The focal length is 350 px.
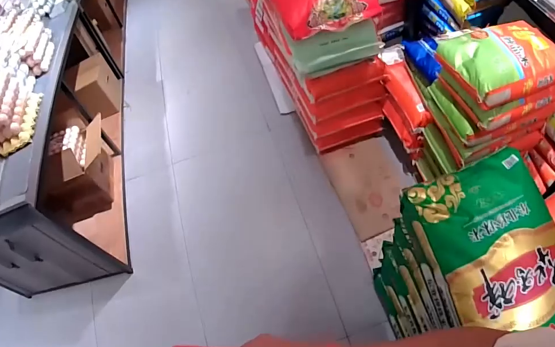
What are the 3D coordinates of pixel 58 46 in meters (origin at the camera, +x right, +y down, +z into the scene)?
(-1.084, -0.628, 1.423)

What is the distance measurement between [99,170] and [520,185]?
1.816m

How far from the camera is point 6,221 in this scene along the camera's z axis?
1023 mm

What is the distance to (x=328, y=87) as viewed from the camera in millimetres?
1483

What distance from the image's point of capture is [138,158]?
197.4 cm

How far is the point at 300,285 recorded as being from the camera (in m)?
1.455

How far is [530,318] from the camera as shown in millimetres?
571

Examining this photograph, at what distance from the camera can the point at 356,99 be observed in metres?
1.590

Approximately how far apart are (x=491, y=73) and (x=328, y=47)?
0.620 metres

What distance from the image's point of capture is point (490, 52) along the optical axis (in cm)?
88.1

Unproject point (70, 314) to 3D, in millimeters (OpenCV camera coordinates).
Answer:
(-1094, 771, 1534)

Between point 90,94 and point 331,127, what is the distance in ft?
4.888

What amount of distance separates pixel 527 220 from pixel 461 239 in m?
0.182

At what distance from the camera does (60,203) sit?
5.134 feet

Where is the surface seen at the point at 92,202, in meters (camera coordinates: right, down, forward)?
(-0.954, 0.157, 1.633)

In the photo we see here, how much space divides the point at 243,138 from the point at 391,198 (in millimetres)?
843

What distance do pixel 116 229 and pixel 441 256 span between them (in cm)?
153.4

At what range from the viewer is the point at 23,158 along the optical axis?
1.053 meters
